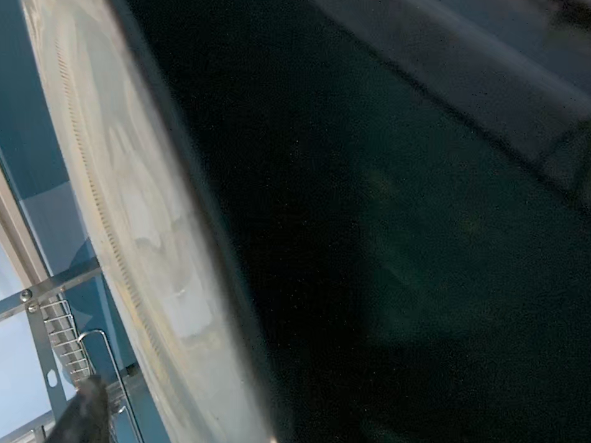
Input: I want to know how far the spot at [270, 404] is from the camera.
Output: 6.6 cm.
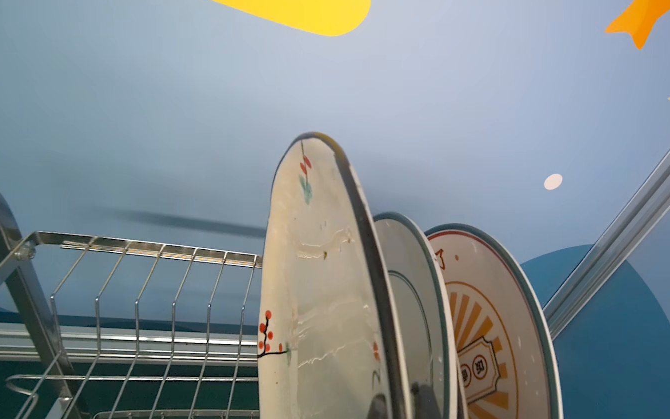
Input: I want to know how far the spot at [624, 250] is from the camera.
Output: 47.1 cm.
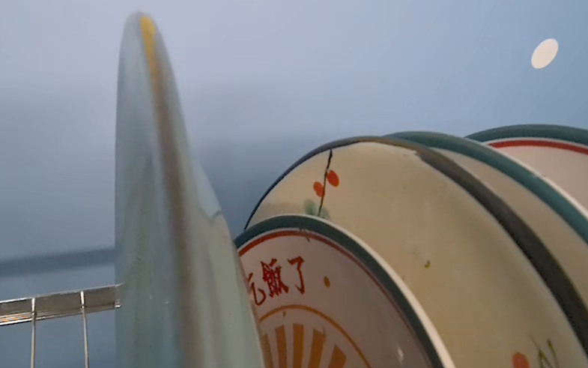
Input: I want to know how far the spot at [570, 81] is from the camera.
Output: 47.4 cm.
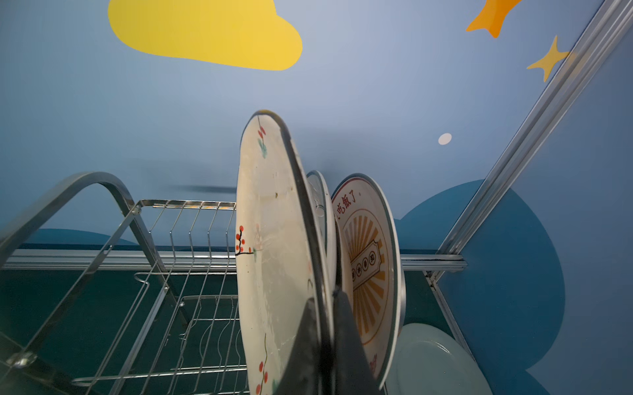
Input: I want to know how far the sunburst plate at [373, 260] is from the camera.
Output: 20.4 cm.
